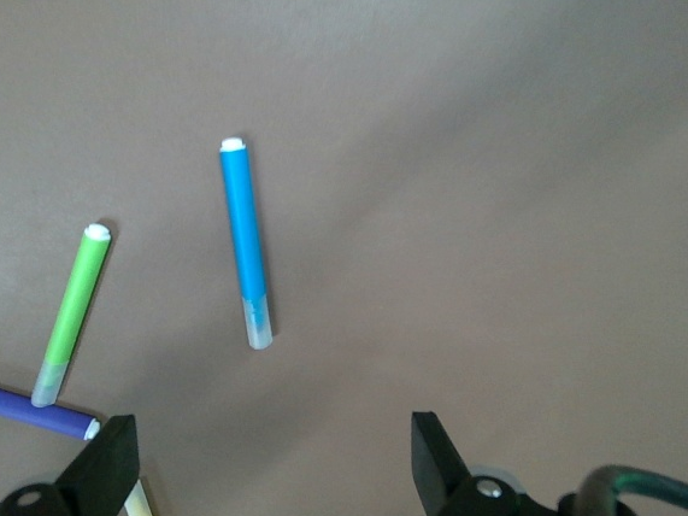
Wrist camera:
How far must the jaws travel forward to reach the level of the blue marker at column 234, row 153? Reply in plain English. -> The forward distance from the fingertips along the gripper's axis to the blue marker at column 234, row 153 is 11.4 cm.
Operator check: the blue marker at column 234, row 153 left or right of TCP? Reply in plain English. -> The blue marker at column 234, row 153 is positioned to the gripper's left.
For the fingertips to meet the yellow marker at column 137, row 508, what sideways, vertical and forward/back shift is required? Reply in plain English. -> To bring the fingertips to the yellow marker at column 137, row 508, the gripper must move 11.0 cm to the left, 14.8 cm down and 16.0 cm forward.
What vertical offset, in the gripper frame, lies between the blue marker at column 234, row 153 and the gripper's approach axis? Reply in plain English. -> Seen from the wrist camera, the blue marker at column 234, row 153 sits off the gripper axis vertically, at 10.3 cm up.
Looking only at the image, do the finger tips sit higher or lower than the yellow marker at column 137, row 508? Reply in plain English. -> In the image, the finger tips appear higher than the yellow marker at column 137, row 508.
